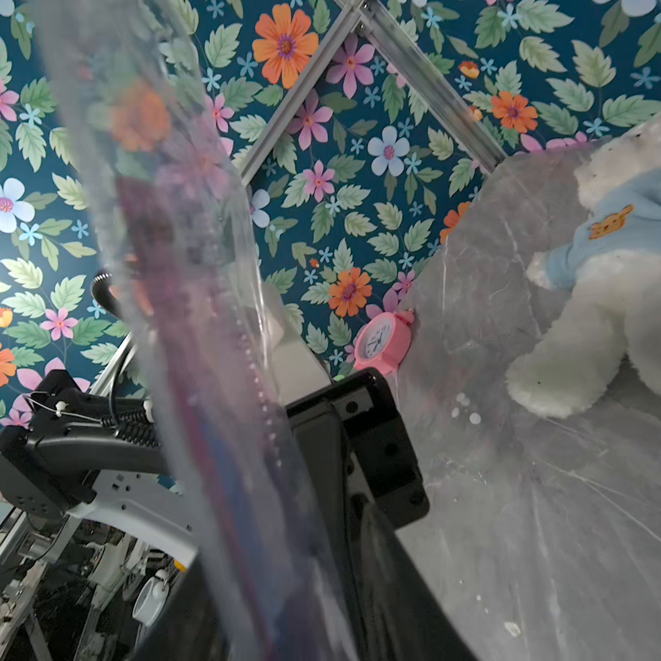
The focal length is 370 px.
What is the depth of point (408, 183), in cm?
76.1
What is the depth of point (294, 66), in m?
0.661
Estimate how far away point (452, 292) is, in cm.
63.8
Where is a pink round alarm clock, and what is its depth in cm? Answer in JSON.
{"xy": [380, 342], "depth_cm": 65.4}
